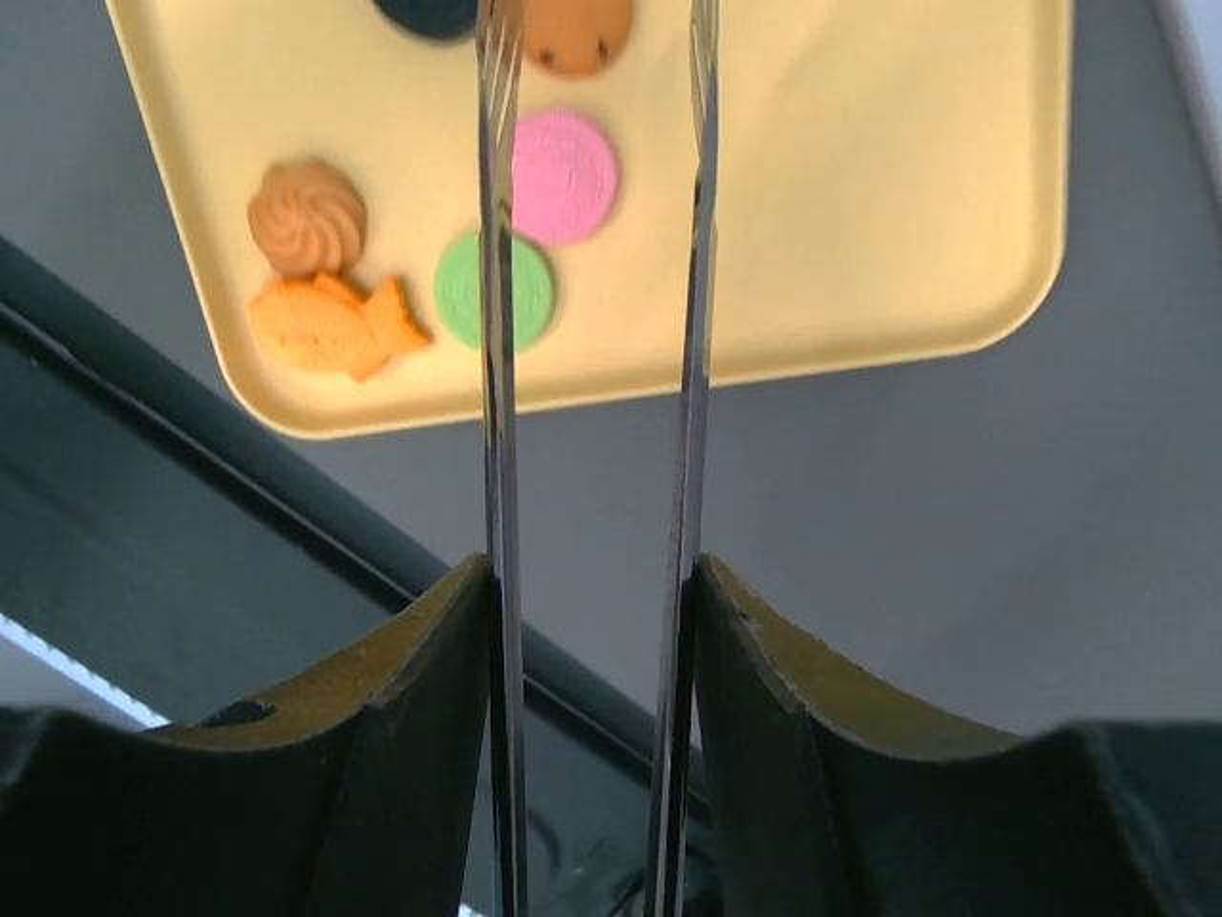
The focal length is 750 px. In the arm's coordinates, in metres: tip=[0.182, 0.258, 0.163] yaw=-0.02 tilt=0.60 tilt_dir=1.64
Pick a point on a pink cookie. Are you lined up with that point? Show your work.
Pink cookie: pixel (566, 170)
Spot straight below the gripper: (618, 412)
Gap right in the picture ≈ -0.019 m
Gap up in the picture ≈ 0.088 m
Picture right, in the arm's axes = (cos(yaw), sin(yaw)) = (cos(-0.02), sin(-0.02)) = (1.000, -0.020)
Picture up, in the arm's axes = (-sin(yaw), cos(yaw)) = (0.020, 1.000)
Move = gap right × picture right + gap up × picture up = -0.019 × (1.000, -0.020) + 0.088 × (0.020, 1.000) = (-0.017, 0.088) m
Goal = tip + move = (0.182, 0.258) + (-0.017, 0.088) = (0.165, 0.346) m
Distance to move = √((-0.017)² + 0.088²) = 0.090 m
Lined up (within 0.02 m)? 0.090 ≥ 0.02, so no
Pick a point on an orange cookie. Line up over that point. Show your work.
Orange cookie: pixel (569, 37)
Spot straight below the gripper: (618, 412)
Gap right in the picture ≈ -0.018 m
Gap up in the picture ≈ 0.129 m
Picture right, in the arm's axes = (cos(yaw), sin(yaw)) = (cos(-0.02), sin(-0.02)) = (1.000, -0.020)
Picture up, in the arm's axes = (-sin(yaw), cos(yaw)) = (0.020, 1.000)
Move = gap right × picture right + gap up × picture up = -0.018 × (1.000, -0.020) + 0.129 × (0.020, 1.000) = (-0.015, 0.129) m
Goal = tip + move = (0.182, 0.258) + (-0.015, 0.129) = (0.167, 0.387) m
Distance to move = √((-0.015)² + 0.129²) = 0.130 m
Lined up before the move (within 0.02 m)? 0.130 ≥ 0.02, so no
